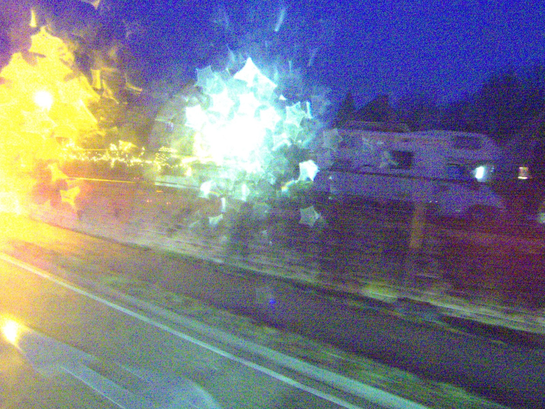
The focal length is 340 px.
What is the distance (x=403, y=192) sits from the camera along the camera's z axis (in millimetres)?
10686

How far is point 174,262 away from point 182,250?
1.49ft

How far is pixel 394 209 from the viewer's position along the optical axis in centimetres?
1073

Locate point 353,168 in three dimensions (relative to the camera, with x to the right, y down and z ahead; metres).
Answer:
(2.60, -1.11, 11.04)

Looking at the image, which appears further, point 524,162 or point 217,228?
point 524,162

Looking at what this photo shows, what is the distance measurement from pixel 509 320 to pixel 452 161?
15.6 feet

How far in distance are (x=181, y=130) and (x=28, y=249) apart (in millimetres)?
25725

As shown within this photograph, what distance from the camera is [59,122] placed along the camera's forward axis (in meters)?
35.2

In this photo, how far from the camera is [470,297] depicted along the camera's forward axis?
26.0 feet

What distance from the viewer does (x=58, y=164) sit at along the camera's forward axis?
1271cm

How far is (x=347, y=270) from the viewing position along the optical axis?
855 cm

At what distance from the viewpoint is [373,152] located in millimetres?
10958

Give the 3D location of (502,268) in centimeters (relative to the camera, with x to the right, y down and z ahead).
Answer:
(532, 142, 797)

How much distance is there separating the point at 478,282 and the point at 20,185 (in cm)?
1656

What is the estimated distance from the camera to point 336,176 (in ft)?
36.5

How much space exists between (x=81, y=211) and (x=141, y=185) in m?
3.10

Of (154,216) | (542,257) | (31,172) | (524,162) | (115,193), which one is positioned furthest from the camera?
(524,162)

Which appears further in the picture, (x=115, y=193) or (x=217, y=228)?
(x=115, y=193)

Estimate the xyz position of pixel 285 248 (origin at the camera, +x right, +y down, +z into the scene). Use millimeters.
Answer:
(332, 1119, 8898)

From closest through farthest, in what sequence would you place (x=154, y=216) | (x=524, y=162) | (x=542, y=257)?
1. (x=542, y=257)
2. (x=154, y=216)
3. (x=524, y=162)

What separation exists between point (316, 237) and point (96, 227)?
708 centimetres

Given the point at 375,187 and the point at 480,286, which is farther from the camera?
the point at 375,187

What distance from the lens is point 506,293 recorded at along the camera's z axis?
7.86 m
